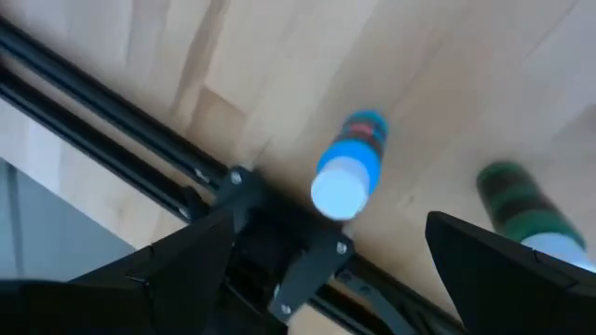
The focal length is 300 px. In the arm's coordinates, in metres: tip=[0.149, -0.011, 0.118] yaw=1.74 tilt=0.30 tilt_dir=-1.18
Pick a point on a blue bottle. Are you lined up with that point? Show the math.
Blue bottle: pixel (349, 167)
Spot straight below the gripper: (345, 179)
Error right in the image ≈ 0.001 m
Error up in the image ≈ 0.003 m
Image right, in the arm's axes = (cos(yaw), sin(yaw)) = (cos(1.74), sin(1.74)) = (-0.168, 0.986)
Image up, in the arm's axes = (-sin(yaw), cos(yaw)) = (-0.986, -0.168)
Move = error right × image right + error up × image up = 0.001 × (-0.168, 0.986) + 0.003 × (-0.986, -0.168) = (-0.003, 0.000) m
Goal = tip + move = (0.149, -0.011) + (-0.003, 0.000) = (0.146, -0.011) m
Distance to move = √((-0.003)² + 0.000²) = 0.003 m
Lined up (within 0.02 m)? 0.003 < 0.02, so yes
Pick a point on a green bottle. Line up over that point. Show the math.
Green bottle: pixel (526, 207)
Spot straight below the gripper: (345, 179)
Error right in the image ≈ 0.093 m
Error up in the image ≈ -0.021 m
Image right, in the arm's axes = (cos(yaw), sin(yaw)) = (cos(1.74), sin(1.74)) = (-0.168, 0.986)
Image up, in the arm's axes = (-sin(yaw), cos(yaw)) = (-0.986, -0.168)
Move = error right × image right + error up × image up = 0.093 × (-0.168, 0.986) + (-0.021) × (-0.986, -0.168) = (0.005, 0.095) m
Goal = tip + move = (0.149, -0.011) + (0.005, 0.095) = (0.154, 0.084) m
Distance to move = √(0.005² + 0.095²) = 0.095 m
Lined up before moving (within 0.02 m)? 0.095 ≥ 0.02, so no
